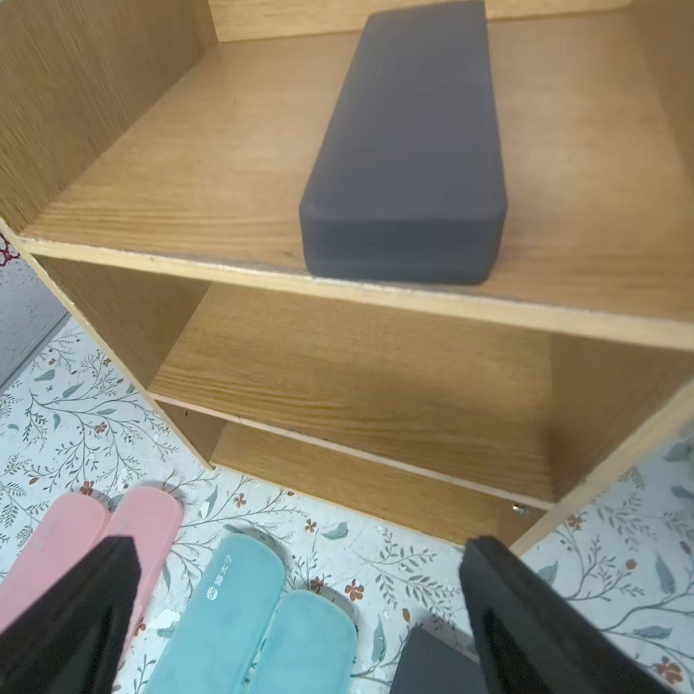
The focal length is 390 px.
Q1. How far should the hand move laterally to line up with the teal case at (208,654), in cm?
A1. left 8.5 centimetres

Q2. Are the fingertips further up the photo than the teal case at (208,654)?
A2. yes

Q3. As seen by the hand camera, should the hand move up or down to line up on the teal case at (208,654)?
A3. down

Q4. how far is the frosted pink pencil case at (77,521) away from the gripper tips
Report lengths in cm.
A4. 44.9 centimetres

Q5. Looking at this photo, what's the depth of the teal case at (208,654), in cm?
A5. 36.3 centimetres

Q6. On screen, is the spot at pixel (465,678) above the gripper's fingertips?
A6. no

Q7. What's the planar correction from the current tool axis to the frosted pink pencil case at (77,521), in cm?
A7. left 25.2 centimetres / down 27.9 centimetres

